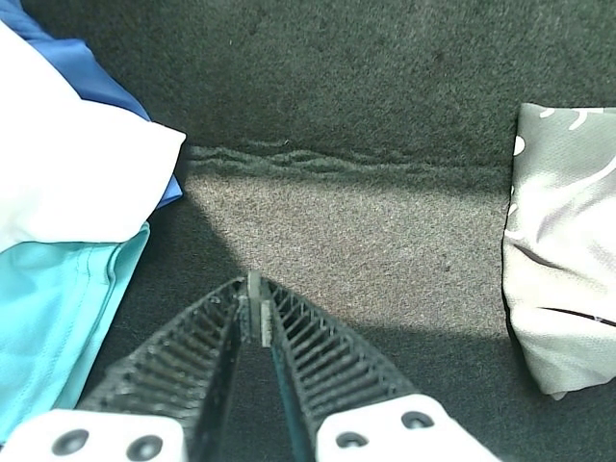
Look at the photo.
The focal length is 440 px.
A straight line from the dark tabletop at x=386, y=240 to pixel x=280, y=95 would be 9.5 centimetres long.
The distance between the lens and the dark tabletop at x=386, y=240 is 23.7 centimetres.
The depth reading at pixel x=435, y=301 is 24.2 centimetres.
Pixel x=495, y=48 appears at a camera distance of 21.9 centimetres.
